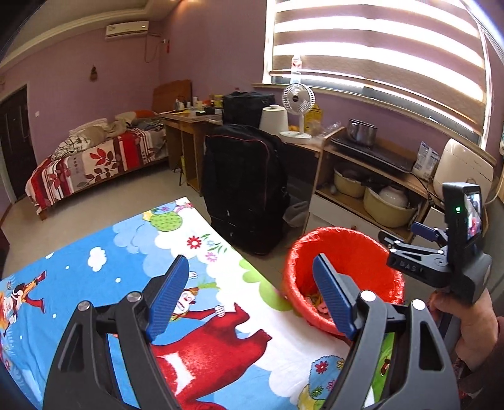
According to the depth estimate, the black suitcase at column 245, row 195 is 0.987 metres from the camera.
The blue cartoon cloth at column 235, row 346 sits 0.248 metres from the camera.
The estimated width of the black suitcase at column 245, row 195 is 0.481 metres.
